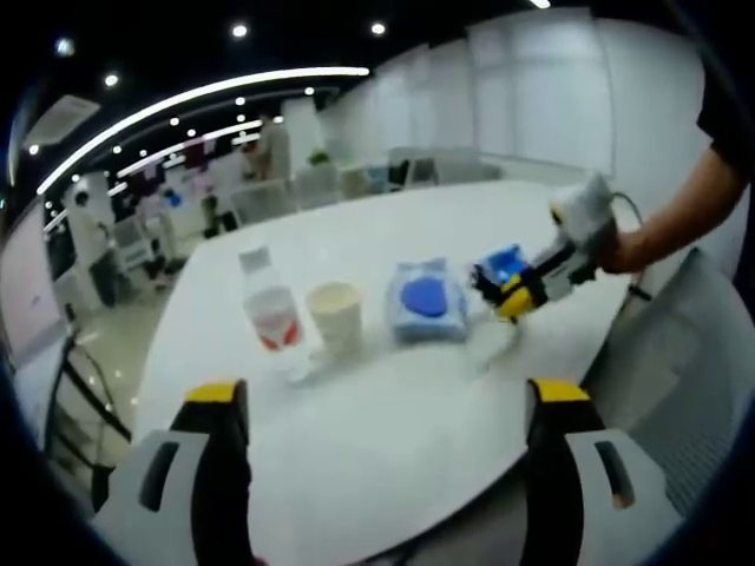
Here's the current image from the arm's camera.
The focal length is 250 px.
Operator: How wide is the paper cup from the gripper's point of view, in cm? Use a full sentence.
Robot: The paper cup measures 5.8 cm across.
